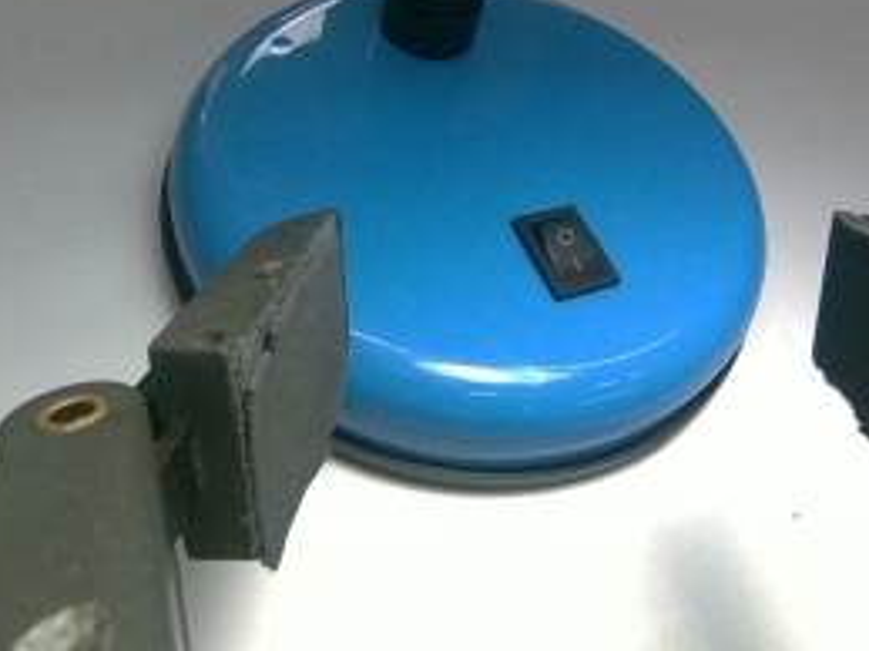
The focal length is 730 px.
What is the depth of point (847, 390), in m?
0.092
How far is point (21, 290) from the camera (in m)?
0.147
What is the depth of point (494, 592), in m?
0.131
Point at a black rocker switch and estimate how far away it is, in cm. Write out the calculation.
Position in the image: (565, 256)
Edges: (541, 211), (588, 289)
Apparent span = sqrt((588 - 541)**2 + (289 - 211)**2) = 91 px
Real span ~ 1.9 cm
Depth = focal length * real span / apparent span = 730 * 1.9 / 91 = 15.2 cm
